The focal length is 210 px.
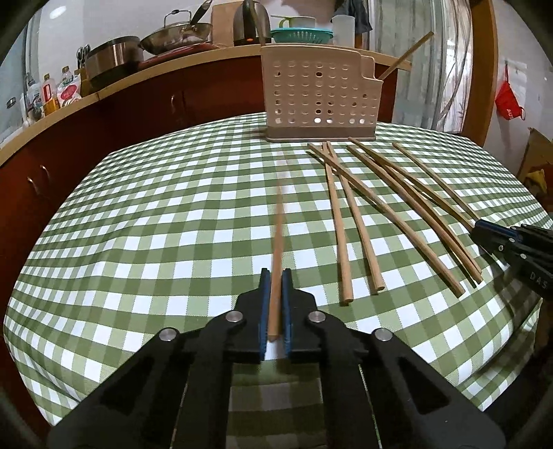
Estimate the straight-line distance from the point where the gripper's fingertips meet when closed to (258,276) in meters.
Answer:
0.013

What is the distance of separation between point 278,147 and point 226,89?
1.476 ft

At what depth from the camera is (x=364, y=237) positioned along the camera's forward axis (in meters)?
0.152

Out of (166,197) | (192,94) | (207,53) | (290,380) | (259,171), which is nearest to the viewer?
(290,380)

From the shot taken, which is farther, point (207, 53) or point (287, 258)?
point (207, 53)

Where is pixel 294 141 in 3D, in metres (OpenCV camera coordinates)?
(0.028, -0.122, 0.301)

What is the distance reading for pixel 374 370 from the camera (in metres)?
0.055

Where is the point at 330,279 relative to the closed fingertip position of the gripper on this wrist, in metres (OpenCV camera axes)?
(0.036, 0.002, 0.002)

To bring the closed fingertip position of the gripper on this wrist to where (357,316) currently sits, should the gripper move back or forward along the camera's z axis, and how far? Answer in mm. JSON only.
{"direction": "back", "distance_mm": 19}

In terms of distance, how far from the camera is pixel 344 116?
0.280 meters

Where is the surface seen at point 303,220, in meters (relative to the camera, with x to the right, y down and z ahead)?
(0.022, -0.002, 0.174)

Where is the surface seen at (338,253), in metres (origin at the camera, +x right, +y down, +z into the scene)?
(0.045, 0.022, 0.148)

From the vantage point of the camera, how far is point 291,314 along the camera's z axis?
0.278 feet

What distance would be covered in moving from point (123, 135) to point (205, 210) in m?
0.744

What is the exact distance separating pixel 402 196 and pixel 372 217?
5.7 centimetres

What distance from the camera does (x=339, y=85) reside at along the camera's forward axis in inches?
9.61

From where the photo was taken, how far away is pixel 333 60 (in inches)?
8.54

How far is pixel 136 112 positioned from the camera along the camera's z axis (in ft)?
1.846

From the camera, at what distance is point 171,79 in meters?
0.511

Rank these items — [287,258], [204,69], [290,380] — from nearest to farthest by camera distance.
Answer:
[290,380] < [287,258] < [204,69]

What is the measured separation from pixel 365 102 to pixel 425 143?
6.98 inches

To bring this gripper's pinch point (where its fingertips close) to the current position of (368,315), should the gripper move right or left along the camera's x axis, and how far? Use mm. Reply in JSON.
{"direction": "right", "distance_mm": 56}

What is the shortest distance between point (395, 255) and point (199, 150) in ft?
0.971

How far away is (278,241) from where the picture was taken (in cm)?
15.6

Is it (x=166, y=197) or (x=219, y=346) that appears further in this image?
(x=166, y=197)

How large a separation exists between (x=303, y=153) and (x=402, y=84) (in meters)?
1.631

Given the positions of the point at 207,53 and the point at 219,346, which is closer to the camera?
the point at 219,346
